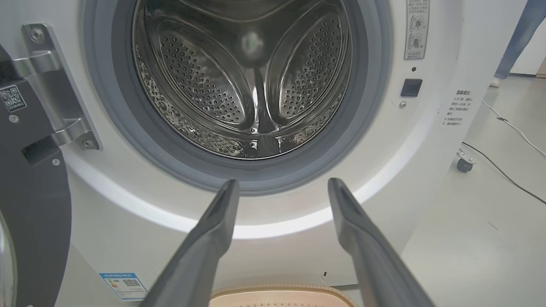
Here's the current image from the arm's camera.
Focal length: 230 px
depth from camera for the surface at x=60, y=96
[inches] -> approximately 10.0 inches
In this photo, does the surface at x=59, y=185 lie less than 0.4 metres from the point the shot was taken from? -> yes
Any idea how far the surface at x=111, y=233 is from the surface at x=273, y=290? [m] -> approximately 0.286 metres
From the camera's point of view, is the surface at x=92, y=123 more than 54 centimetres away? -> no
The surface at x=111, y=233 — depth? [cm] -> approximately 34.3 centimetres
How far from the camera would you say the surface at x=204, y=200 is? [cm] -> approximately 35.4 centimetres
